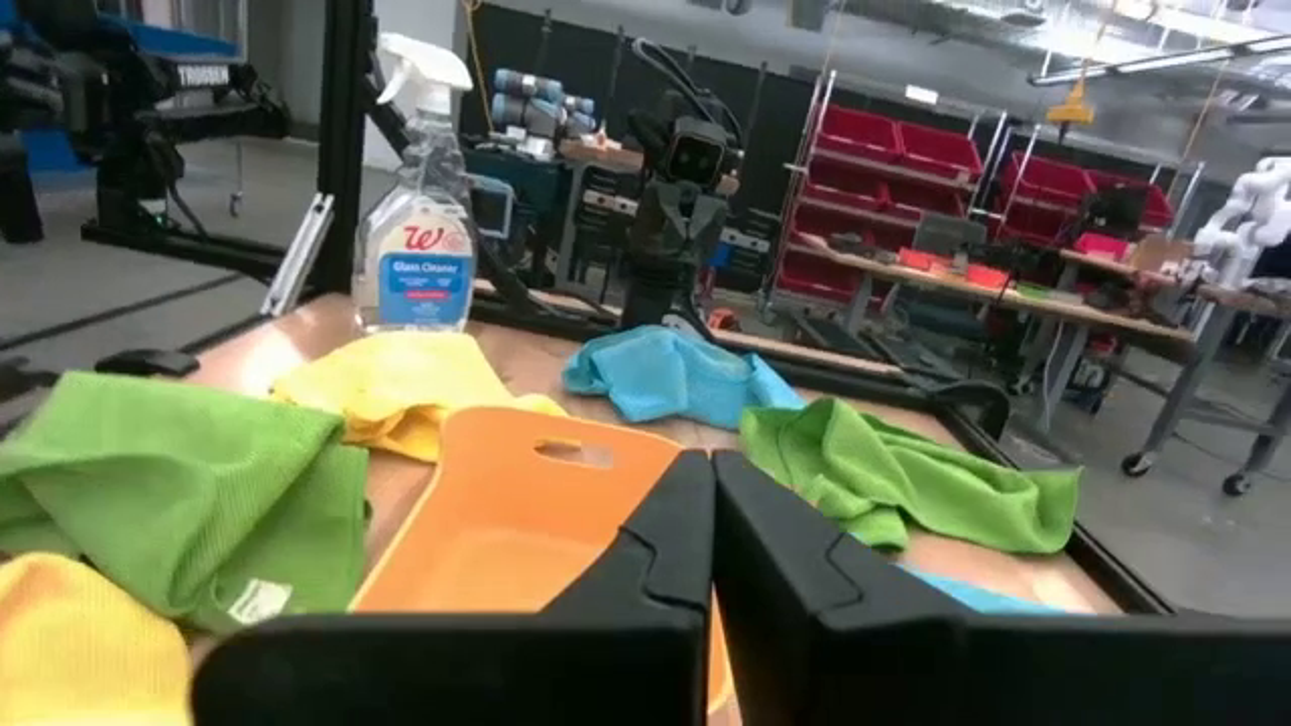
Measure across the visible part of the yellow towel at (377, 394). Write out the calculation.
Actual span ≈ 19.4 cm
Edge pixels: (273, 390), (553, 401)
Span in pixels = √((553 - 273)² + (401 - 390)²) = 280 px
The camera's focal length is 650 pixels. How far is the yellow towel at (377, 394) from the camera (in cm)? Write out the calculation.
Depth = focal length × actual span / span in pixels = 650 × 19.4 / 280 = 45.0 cm
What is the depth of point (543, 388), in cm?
60.4
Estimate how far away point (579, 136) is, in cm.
283.1
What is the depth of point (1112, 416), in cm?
386.5
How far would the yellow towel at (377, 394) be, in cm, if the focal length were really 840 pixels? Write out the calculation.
Depth = focal length × actual span / span in pixels = 840 × 19.4 / 280 = 58.2 cm
